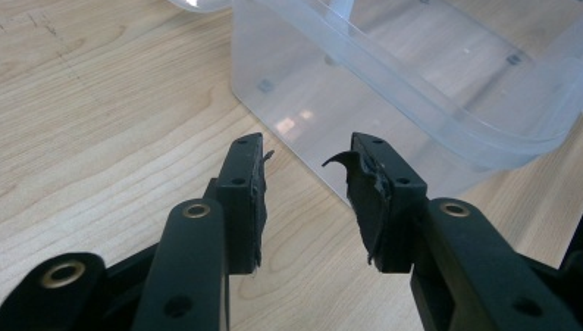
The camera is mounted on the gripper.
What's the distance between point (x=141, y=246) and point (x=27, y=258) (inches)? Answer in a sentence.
A string stretched from point (x=141, y=246) to point (x=27, y=258) would measure 2.1 in.
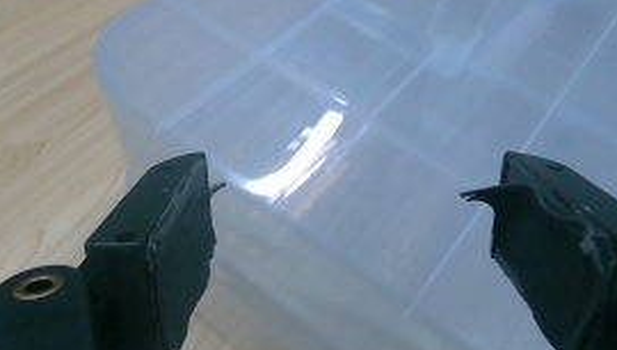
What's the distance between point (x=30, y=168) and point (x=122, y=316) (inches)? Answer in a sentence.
A string stretched from point (x=30, y=168) to point (x=122, y=316) would measure 12.7 in.
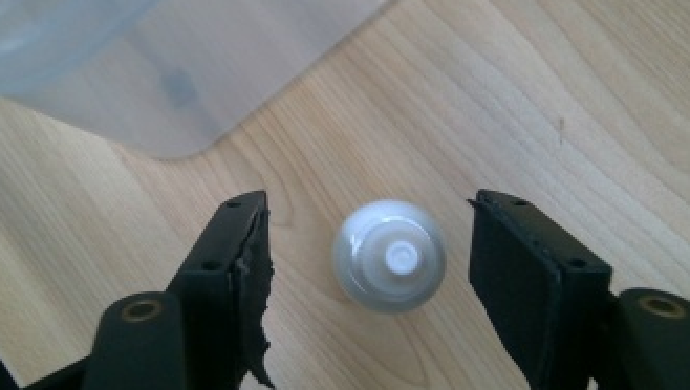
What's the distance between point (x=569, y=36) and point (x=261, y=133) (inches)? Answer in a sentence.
A string stretched from point (x=569, y=36) to point (x=261, y=133) would measure 4.9 in.
